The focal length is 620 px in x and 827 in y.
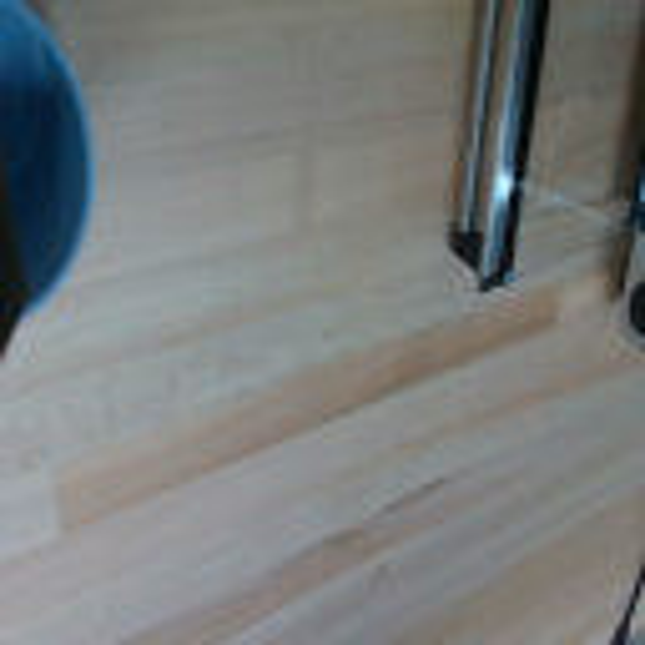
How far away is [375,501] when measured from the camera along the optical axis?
486 mm

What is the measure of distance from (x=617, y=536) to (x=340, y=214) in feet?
1.708

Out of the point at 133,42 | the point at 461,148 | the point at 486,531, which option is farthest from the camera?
the point at 486,531

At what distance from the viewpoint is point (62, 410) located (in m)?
0.345

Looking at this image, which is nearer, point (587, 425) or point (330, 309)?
point (330, 309)

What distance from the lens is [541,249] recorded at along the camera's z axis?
19.41 inches

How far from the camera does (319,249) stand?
39.1 cm

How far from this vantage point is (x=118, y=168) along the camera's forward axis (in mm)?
319

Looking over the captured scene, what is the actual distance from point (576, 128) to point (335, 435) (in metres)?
0.250

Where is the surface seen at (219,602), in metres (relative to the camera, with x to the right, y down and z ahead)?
(-0.073, 0.147, 0.437)

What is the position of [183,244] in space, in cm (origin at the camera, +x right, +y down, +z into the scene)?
(-7.8, -3.2, 34.8)

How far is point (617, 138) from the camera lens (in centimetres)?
49.7

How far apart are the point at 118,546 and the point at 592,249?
1.332 ft

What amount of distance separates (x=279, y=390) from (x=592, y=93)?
28.6cm

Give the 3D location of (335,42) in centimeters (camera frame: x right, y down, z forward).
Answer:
(0.7, -11.8, 35.5)

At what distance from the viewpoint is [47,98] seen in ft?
0.952

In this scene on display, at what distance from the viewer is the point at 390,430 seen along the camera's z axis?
471mm

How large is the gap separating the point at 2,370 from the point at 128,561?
12.4cm

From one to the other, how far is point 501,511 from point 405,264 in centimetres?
24.3

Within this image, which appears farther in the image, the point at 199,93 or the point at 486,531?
the point at 486,531

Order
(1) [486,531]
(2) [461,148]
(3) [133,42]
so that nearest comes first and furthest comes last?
(3) [133,42], (2) [461,148], (1) [486,531]

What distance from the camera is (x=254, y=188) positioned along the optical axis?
358 mm
